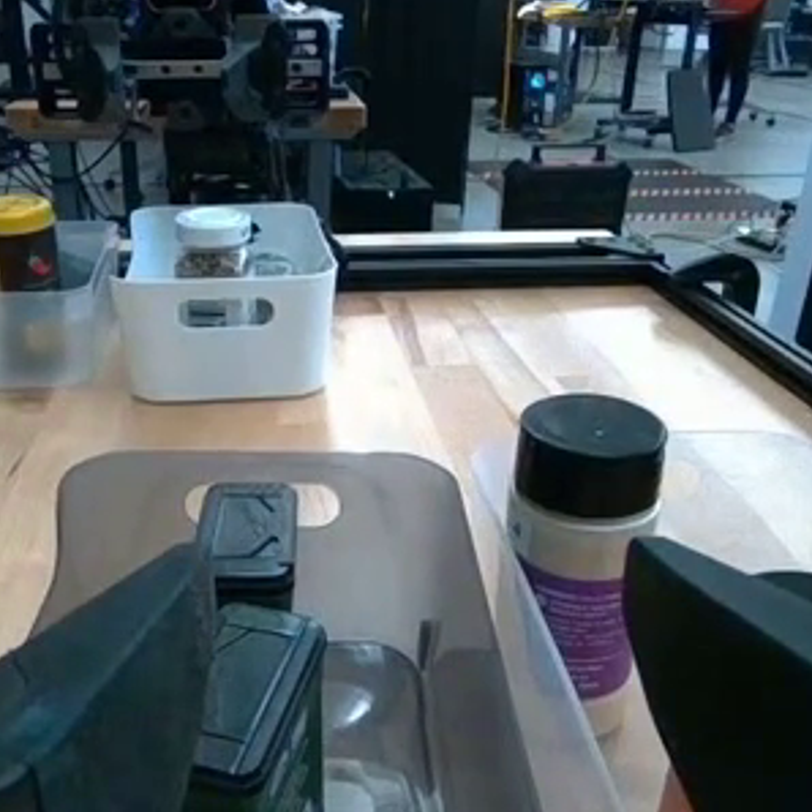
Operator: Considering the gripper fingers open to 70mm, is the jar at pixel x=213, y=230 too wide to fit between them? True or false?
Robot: False.
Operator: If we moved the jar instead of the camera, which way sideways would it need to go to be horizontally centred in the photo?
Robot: Right.
